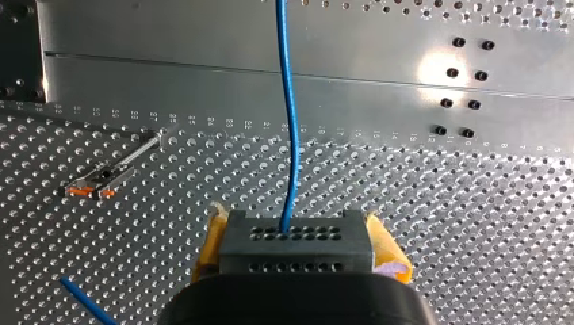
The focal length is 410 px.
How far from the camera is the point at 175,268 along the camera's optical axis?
49.5 centimetres

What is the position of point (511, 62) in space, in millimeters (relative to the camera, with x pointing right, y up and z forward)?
(228, 114, 420)

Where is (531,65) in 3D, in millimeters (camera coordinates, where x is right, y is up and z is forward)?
(249, 111, 420)

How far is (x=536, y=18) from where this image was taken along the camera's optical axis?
1.332ft

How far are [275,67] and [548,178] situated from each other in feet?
1.080

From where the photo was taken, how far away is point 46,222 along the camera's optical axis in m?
0.470

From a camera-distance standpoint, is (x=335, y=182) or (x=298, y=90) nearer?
(x=298, y=90)

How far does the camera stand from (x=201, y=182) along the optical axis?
1.498 feet

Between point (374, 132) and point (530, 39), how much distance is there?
0.178m

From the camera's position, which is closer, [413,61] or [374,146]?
[413,61]

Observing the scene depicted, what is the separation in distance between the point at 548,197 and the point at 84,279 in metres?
0.554

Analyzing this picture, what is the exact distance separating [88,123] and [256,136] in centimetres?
17.8

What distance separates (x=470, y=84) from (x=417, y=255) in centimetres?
20.3

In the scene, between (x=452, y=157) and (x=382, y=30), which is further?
(x=452, y=157)

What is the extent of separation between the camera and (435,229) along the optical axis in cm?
47.8

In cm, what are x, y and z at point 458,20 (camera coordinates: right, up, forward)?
(16.8, 15.2, 40.6)

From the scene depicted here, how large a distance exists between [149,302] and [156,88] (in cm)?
26.3

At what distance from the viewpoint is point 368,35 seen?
1.345ft

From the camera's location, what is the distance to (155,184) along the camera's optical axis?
18.00 inches

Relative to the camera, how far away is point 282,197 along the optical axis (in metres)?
0.464

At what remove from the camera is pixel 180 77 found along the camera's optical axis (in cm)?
42.2
